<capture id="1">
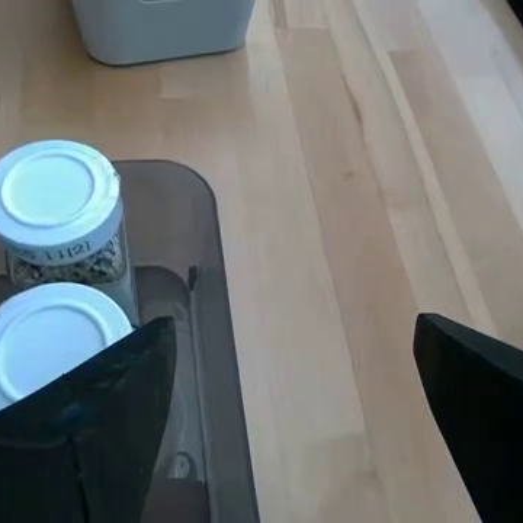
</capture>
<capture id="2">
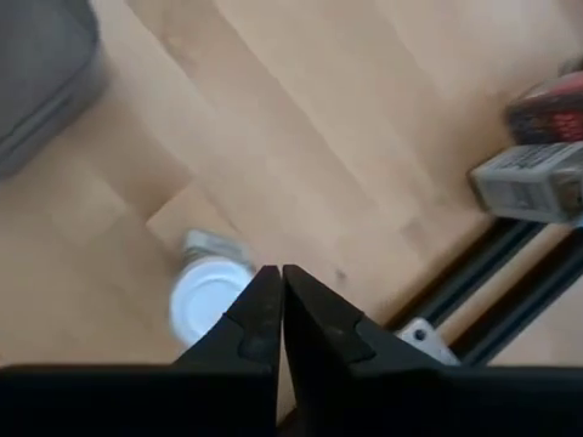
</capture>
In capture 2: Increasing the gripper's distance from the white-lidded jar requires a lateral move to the left.
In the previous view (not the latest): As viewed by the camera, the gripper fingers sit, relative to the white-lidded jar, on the right.
